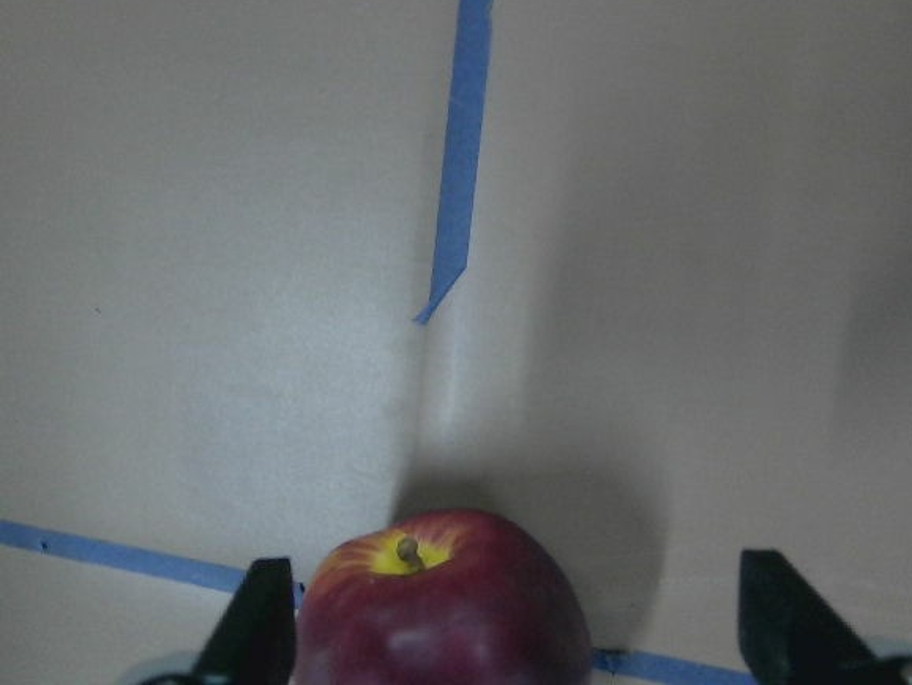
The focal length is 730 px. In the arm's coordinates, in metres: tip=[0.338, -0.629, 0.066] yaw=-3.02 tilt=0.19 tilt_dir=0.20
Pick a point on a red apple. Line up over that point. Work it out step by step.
Red apple: at (448, 597)
Spot straight below the gripper: (536, 471)
Gap right in the picture ≈ -0.017 m
Gap up in the picture ≈ -0.015 m
Picture right, in the arm's axes = (cos(yaw), sin(yaw)) = (cos(-3.02), sin(-3.02)) = (-0.993, -0.121)
Picture up, in the arm's axes = (-sin(yaw), cos(yaw)) = (0.121, -0.993)
Move = gap right × picture right + gap up × picture up = -0.017 × (-0.993, -0.121) + (-0.015) × (0.121, -0.993) = (0.015, 0.017) m
Target = tip + move = (0.338, -0.629) + (0.015, 0.017) = (0.353, -0.612) m
Distance to move = √(0.015² + 0.017²) = 0.023 m
Lined up to begin with (within 0.02 m)? 0.023 ≥ 0.02, so no
